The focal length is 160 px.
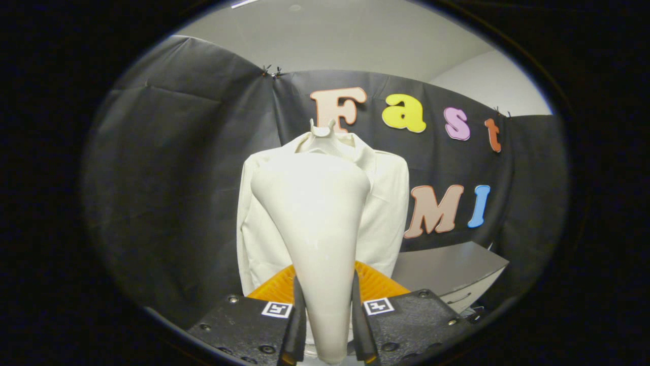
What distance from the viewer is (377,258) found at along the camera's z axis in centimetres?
34.1

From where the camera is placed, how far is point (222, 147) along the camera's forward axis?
0.503 m

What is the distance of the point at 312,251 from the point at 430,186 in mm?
793

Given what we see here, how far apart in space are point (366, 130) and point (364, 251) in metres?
0.610

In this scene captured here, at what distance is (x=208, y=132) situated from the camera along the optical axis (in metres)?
0.430

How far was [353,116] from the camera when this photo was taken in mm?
716

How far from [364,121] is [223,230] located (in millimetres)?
816

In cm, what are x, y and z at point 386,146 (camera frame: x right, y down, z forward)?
(26.3, -22.1, 71.2)

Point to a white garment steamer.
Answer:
[315,213]

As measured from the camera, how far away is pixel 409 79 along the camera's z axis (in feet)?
2.141

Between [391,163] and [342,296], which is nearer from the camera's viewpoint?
[342,296]

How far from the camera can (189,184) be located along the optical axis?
0.395 m

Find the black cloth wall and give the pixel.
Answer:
(177, 178)

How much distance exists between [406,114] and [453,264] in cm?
80.2

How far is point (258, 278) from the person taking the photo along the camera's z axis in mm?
340

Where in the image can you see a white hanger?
[323,130]

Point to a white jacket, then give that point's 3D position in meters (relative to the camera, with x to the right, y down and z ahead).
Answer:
(388, 213), at (0.131, 0.067, 0.343)

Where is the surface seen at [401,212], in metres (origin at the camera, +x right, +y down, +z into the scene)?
(0.166, 0.067, 0.347)

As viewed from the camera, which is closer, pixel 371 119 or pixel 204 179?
pixel 204 179

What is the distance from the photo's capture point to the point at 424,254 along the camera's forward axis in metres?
0.534
